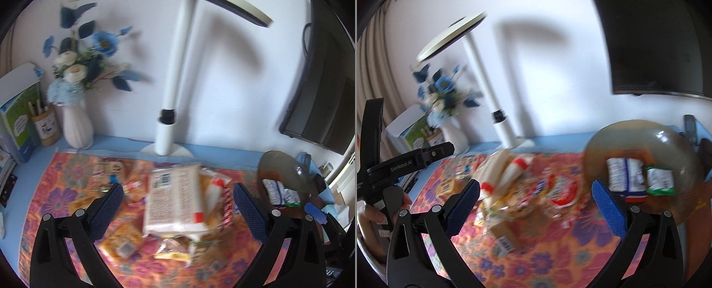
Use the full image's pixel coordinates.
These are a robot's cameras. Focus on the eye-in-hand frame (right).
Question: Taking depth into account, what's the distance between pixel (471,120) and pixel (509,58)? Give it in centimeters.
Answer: 28 centimeters.

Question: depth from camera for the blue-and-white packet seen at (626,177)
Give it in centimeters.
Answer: 20 centimeters.

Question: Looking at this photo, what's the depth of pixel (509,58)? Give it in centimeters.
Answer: 33 centimeters.

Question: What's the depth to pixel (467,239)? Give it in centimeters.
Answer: 21 centimeters.

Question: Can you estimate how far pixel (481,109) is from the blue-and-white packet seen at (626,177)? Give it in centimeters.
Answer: 47 centimeters.

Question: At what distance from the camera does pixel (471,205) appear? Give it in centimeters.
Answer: 9 centimeters.

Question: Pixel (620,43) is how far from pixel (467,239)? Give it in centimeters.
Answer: 50 centimeters.

